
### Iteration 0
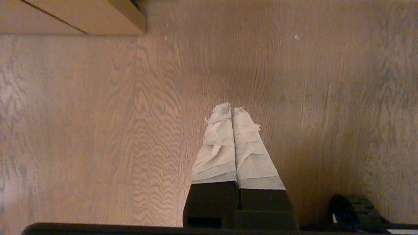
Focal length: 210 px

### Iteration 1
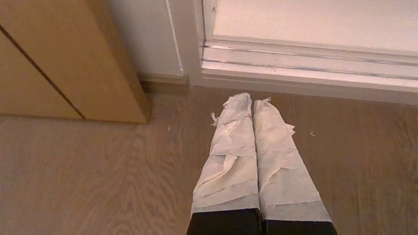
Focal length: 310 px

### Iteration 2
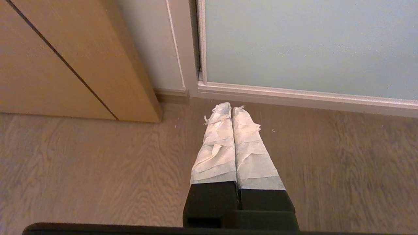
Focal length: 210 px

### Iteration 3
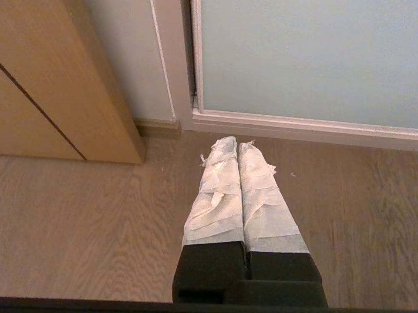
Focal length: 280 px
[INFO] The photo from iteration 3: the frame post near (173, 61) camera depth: 56.7 centimetres.
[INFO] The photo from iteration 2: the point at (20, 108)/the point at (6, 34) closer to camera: The point at (6, 34).
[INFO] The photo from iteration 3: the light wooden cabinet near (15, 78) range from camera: 45.1 centimetres.
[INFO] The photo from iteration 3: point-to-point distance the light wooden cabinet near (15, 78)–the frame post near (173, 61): 27.4 centimetres.
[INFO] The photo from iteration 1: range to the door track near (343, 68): 73.8 centimetres.
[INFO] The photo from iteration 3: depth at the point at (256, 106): 72.3 centimetres.
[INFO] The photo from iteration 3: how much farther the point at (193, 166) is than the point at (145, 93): 10.5 centimetres.
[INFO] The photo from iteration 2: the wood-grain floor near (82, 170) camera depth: 68.5 centimetres.
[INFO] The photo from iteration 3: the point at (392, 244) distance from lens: 67.5 centimetres.
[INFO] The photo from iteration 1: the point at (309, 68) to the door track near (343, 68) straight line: 8.4 centimetres.
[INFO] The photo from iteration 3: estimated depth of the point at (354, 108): 68.7 centimetres.
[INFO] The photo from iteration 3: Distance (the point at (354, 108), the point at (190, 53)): 41.7 centimetres.
